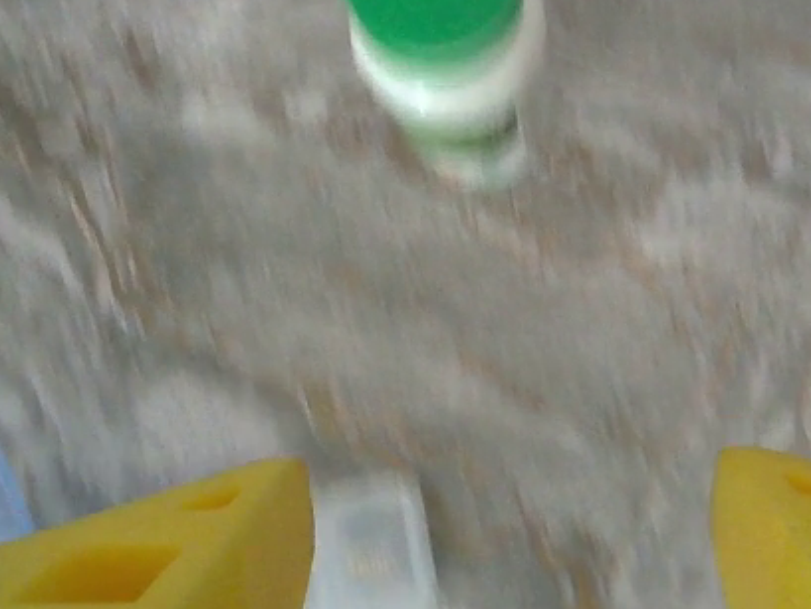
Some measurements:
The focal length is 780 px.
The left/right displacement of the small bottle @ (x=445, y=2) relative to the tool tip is 1.3 cm left.
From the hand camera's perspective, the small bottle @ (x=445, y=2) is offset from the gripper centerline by 3.8 cm up.
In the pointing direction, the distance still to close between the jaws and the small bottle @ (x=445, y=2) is 10.1 cm.
